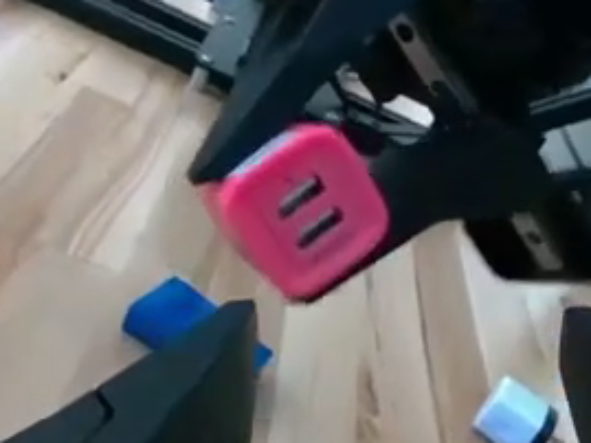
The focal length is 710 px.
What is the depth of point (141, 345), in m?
0.324
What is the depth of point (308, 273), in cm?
16.5
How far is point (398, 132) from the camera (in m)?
0.601
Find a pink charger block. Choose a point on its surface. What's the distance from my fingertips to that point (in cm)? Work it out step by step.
Where the fingertips would meet: pixel (410, 347), depth ≈ 11.0 cm
Pink charger block: pixel (299, 209), depth ≈ 16.2 cm
Forward = object depth − fingertip depth = 16.2 − 11.0 = 5.2 cm
Right of the fingertips ≈ -2.0 cm
Down from the fingertips ≈ -2.2 cm
Total distance = √(forward² + right² + down²) = √(5.2² + (-2.0)² + (-2.2)²) = 6.0 cm
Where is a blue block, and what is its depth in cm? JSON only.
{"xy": [172, 308], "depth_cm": 32.5}
